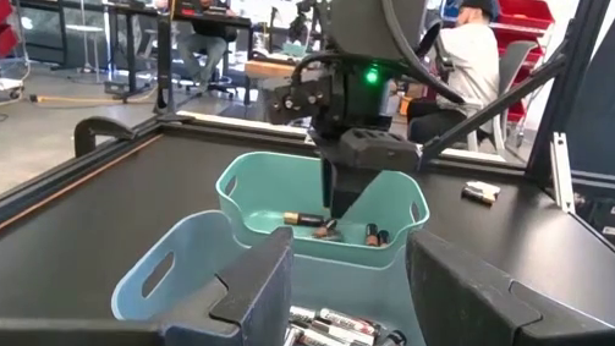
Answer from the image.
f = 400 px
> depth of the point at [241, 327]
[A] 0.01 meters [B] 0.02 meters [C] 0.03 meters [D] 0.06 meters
D
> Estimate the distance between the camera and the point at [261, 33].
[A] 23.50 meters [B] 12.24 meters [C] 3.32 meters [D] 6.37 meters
C
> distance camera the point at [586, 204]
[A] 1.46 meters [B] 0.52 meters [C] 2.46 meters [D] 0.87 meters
D
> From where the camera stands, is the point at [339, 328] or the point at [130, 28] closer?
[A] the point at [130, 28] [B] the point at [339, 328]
B
